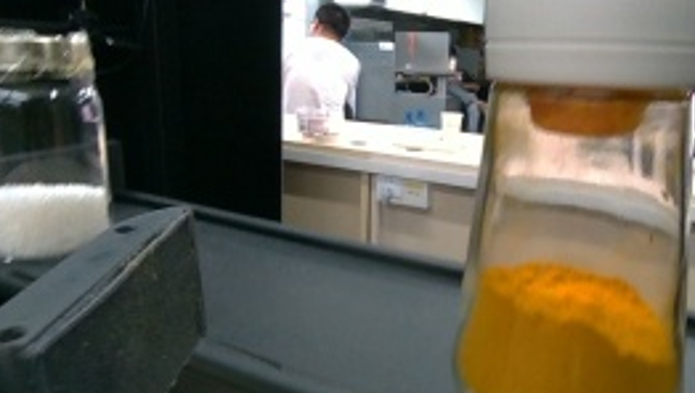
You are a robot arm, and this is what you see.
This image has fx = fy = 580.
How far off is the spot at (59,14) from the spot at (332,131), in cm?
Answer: 92.2
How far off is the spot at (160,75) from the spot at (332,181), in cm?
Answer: 59.1
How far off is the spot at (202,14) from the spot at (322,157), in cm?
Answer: 53.7
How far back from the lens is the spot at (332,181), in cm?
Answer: 172.7
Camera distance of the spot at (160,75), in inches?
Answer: 52.1
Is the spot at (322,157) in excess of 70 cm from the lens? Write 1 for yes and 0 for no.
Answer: 1
